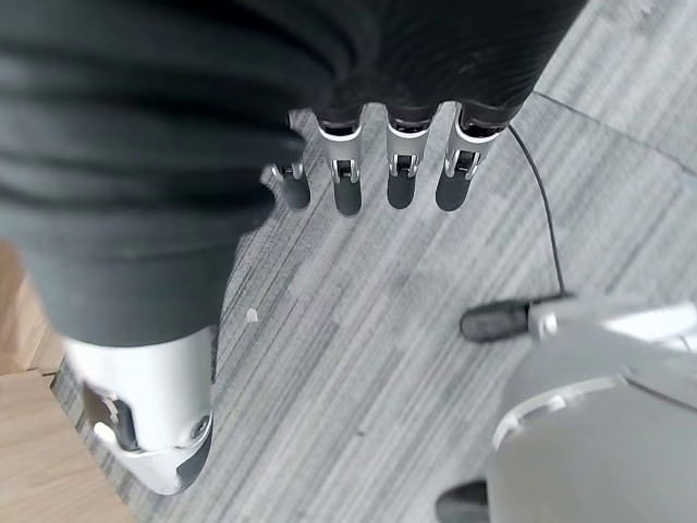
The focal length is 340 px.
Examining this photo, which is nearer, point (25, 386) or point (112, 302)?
point (112, 302)

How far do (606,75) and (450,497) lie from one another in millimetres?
742

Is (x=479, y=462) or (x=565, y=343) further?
(x=479, y=462)

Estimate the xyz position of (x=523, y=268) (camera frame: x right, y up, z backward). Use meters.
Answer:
(0.317, 0.017, -0.564)

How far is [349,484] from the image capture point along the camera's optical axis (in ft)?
2.050

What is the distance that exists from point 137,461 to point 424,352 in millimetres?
570

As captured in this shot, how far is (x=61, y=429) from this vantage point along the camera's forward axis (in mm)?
678

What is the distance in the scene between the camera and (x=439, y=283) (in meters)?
0.593

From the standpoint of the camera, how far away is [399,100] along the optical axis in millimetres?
87

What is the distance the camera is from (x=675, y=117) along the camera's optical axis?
520mm

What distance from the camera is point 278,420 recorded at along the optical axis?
66.3 cm

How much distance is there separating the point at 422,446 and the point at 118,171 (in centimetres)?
65.5

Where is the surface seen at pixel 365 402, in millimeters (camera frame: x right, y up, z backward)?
(62, -226, -622)

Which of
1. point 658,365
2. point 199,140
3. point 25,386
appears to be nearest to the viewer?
point 199,140

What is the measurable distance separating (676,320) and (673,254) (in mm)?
373

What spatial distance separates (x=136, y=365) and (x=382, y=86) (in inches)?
3.10

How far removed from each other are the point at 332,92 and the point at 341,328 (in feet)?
1.902

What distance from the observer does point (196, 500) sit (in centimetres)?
70.0

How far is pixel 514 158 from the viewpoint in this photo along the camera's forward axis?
57.0 cm

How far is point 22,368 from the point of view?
0.701m

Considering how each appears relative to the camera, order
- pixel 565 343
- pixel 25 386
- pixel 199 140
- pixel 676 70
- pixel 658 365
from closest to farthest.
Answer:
pixel 199 140 < pixel 658 365 < pixel 565 343 < pixel 676 70 < pixel 25 386

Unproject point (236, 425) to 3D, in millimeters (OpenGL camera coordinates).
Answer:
(-189, -294, -684)

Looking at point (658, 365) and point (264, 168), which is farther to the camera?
point (658, 365)
